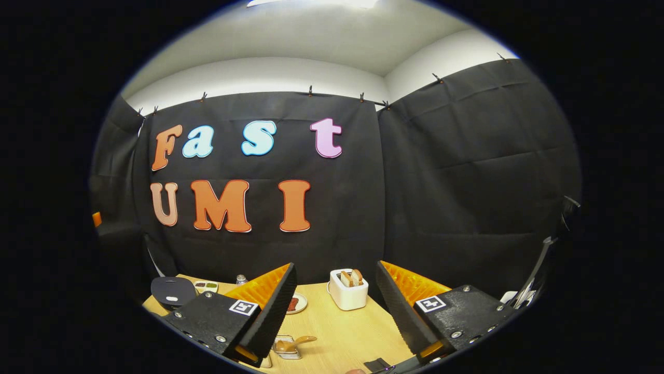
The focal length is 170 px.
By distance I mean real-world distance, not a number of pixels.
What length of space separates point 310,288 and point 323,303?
17.3cm

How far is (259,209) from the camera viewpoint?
0.788 metres

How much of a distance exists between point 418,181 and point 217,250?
1.188 m

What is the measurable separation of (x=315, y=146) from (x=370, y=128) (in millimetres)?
412

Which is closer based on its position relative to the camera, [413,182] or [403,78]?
[413,182]

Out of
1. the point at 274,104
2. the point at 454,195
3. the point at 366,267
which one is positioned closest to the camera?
the point at 454,195

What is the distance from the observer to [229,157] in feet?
2.425

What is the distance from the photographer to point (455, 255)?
0.545 metres

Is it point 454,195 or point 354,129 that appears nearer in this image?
point 454,195

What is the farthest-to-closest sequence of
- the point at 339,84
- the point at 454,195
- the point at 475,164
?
the point at 339,84
the point at 454,195
the point at 475,164

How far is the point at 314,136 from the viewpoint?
89.6 cm

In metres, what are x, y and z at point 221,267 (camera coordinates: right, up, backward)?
(-0.655, -0.505, -0.693)

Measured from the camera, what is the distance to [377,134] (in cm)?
101.8

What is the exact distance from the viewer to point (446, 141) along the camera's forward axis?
63.3 cm

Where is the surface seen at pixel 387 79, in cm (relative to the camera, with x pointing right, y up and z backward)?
(68.1, 164.8, -161.5)

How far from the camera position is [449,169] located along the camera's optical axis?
634 millimetres

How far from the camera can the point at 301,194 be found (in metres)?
0.857

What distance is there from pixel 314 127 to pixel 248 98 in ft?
1.620

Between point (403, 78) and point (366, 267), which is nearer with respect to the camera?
point (366, 267)

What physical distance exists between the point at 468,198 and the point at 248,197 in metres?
1.040

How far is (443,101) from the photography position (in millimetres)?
605

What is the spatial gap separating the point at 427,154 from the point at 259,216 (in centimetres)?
94.9

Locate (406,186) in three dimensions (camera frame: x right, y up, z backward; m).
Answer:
(0.407, 0.029, -0.874)
